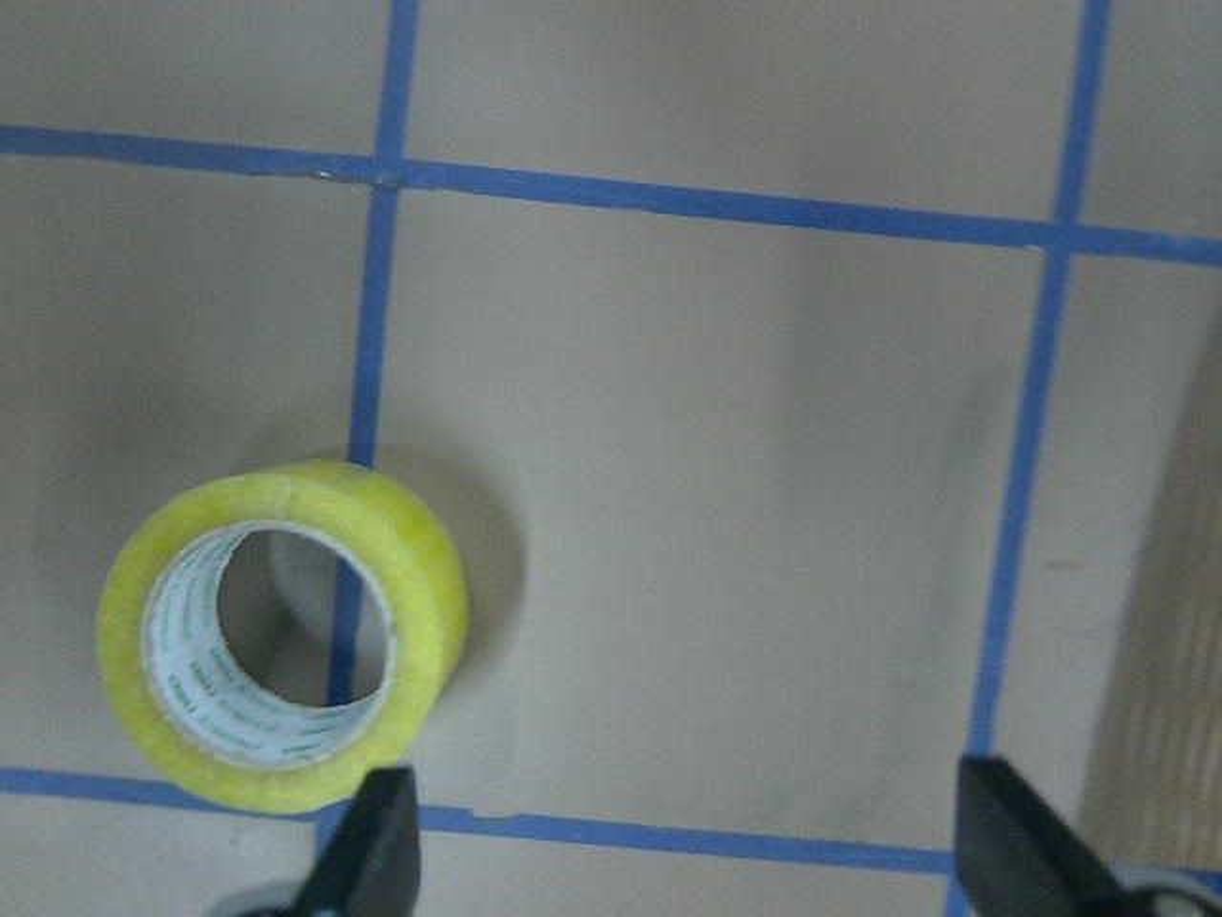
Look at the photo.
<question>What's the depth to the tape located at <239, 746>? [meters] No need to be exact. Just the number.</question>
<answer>0.30</answer>
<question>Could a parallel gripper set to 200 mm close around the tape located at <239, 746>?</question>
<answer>yes</answer>
